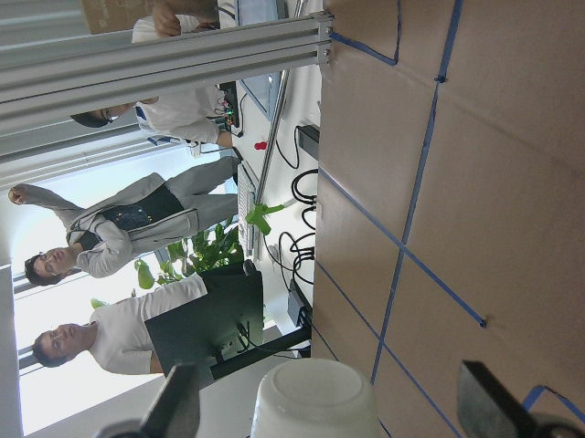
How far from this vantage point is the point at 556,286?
1.361 ft

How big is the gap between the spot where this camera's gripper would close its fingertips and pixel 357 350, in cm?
77.0

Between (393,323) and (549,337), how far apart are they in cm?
30.4

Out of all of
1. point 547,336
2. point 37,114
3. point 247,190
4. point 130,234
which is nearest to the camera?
point 547,336

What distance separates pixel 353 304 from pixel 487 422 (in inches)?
28.53

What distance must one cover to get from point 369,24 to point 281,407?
1.574 ft

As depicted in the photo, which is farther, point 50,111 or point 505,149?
point 50,111

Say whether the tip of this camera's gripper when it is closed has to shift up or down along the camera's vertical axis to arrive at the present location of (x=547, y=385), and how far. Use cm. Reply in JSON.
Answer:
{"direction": "down", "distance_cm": 12.6}

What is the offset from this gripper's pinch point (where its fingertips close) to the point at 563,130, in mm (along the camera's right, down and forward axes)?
(216, -133, 199)

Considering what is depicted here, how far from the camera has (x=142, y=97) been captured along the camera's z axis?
20.41 inches

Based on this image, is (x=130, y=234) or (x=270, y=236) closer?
(x=270, y=236)

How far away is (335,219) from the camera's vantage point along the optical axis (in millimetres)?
784

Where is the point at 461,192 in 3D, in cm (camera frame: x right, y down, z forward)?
(19.1, -3.0, 48.7)

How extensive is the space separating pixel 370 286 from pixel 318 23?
433 mm

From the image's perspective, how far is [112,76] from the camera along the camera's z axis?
1.603 ft

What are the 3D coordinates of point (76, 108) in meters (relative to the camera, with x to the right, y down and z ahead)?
(-0.252, -0.128, 0.489)

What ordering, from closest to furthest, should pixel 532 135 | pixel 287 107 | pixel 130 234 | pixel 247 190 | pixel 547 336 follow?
pixel 532 135 < pixel 547 336 < pixel 287 107 < pixel 247 190 < pixel 130 234

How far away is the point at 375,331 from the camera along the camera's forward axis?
79.1 centimetres

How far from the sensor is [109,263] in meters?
1.689

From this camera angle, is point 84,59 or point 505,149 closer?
point 505,149

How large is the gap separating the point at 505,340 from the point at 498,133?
0.812ft

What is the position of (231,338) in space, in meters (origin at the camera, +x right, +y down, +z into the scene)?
(-0.183, 0.349, 1.244)

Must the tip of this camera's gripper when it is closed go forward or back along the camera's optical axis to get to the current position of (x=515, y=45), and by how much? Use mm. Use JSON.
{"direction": "forward", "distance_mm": 213}

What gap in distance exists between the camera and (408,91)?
20.10 inches

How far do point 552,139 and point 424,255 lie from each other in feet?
0.822

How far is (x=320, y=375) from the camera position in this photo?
217 millimetres

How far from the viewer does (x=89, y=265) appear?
1.682 meters
